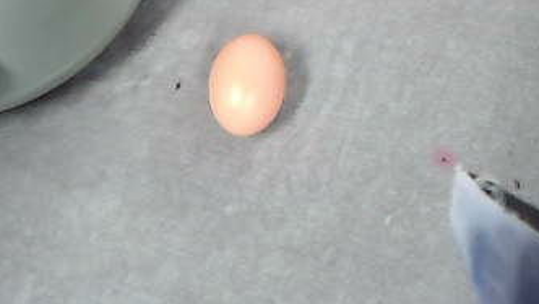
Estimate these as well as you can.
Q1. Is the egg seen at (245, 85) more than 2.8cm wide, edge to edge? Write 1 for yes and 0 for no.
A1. 1

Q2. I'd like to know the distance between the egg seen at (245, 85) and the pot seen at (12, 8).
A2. Somewhere around 12.7cm.

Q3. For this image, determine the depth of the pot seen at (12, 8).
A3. 36.9cm from the camera.

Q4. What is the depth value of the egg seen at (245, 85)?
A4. I'd estimate 39.1cm.

